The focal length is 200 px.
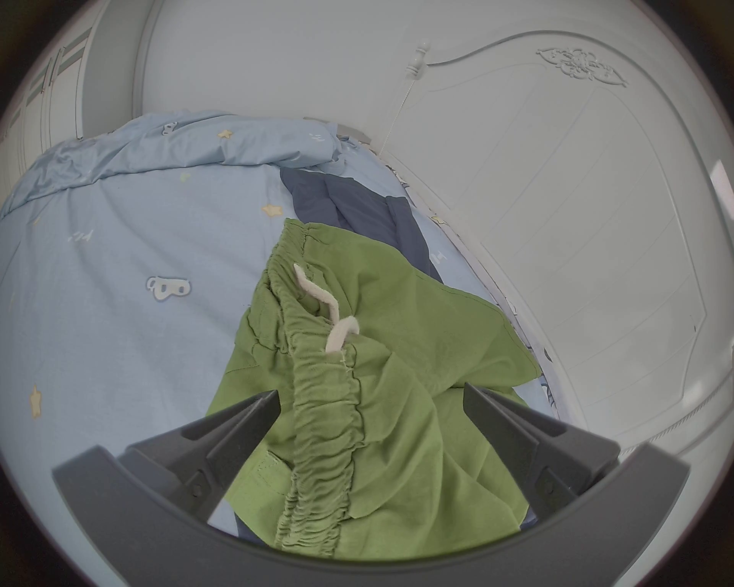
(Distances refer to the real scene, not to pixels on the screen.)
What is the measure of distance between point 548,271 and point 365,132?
4.549 feet

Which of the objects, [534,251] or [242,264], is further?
[534,251]

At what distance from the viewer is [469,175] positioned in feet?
1.39

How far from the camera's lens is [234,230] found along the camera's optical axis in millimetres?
230

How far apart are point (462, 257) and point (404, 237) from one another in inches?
6.73

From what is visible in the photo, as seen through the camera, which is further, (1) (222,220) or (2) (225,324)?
(1) (222,220)

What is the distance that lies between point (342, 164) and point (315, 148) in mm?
90

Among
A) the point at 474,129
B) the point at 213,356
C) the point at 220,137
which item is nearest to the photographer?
the point at 213,356

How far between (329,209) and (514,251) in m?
0.38

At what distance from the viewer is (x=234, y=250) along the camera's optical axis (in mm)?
212

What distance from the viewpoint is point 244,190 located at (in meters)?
0.29

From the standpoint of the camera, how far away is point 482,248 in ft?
1.37

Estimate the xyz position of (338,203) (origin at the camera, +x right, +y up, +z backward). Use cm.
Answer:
(-5.0, 16.5, -33.8)

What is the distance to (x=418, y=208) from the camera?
0.49m

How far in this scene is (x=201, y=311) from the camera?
0.515 ft

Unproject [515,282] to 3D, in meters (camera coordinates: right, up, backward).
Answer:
(0.312, 0.024, -0.350)

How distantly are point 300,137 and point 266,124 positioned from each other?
10.1 centimetres

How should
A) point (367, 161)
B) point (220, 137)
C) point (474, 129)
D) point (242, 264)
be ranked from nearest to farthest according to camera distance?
1. point (242, 264)
2. point (220, 137)
3. point (474, 129)
4. point (367, 161)

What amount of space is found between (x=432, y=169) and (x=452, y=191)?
0.12m

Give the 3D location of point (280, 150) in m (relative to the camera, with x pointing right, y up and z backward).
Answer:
(-0.192, 0.321, -0.362)

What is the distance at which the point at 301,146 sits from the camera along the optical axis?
384 millimetres

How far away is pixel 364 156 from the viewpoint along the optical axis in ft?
2.09

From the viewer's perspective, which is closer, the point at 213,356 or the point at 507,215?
the point at 213,356
